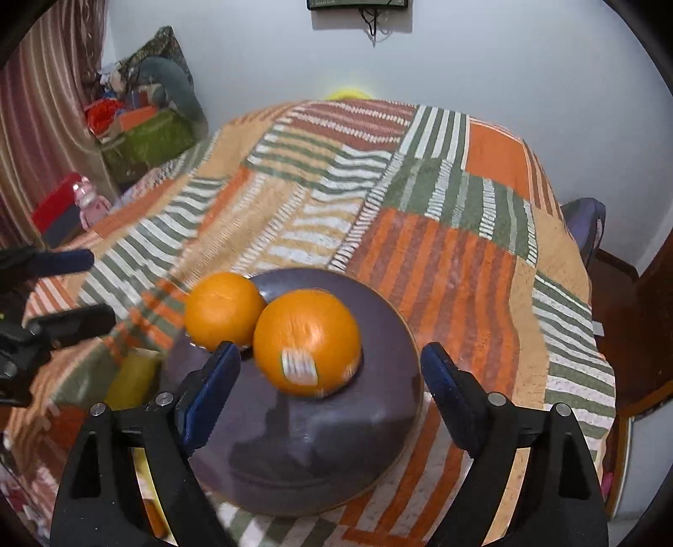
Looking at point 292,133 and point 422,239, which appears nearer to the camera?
point 422,239

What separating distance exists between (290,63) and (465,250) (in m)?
1.166

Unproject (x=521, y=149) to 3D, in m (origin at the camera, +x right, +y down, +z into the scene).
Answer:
(0.352, -0.237, 0.334)

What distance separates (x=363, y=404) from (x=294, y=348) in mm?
62

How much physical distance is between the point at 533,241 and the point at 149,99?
164.8cm

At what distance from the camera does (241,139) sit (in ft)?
1.200

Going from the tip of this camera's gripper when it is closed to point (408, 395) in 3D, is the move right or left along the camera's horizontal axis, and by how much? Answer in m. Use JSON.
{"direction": "right", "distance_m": 0.048}

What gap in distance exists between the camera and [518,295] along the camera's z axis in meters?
0.220

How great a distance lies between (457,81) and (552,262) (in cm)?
94.1

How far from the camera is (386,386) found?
0.505 ft

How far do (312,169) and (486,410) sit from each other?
1.102ft

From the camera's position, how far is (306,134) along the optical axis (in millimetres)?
346

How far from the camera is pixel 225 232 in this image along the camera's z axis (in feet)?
0.883

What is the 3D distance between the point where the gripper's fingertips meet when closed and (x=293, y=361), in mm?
23

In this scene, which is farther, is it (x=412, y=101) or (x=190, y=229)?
(x=412, y=101)

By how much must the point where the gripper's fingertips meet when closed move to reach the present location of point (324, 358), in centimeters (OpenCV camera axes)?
(-0.4, 0.6, 0.7)

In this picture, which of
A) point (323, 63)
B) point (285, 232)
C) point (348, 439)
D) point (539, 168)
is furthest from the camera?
point (323, 63)

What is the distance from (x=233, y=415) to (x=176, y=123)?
156.0 centimetres

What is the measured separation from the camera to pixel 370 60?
2.534ft

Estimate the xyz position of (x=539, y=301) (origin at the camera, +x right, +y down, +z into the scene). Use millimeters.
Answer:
(231, 24, 217)

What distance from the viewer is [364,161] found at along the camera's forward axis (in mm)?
329

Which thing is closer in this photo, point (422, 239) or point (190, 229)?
point (422, 239)

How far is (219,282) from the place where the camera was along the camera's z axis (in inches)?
7.04

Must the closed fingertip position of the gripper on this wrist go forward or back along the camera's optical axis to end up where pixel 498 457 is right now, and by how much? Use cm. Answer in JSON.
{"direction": "back", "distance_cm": 8.6}

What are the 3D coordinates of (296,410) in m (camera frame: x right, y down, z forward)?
(-0.022, 0.089, 0.159)

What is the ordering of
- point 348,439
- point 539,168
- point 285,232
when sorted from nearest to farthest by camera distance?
point 348,439 → point 285,232 → point 539,168

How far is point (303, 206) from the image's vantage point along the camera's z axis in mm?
311
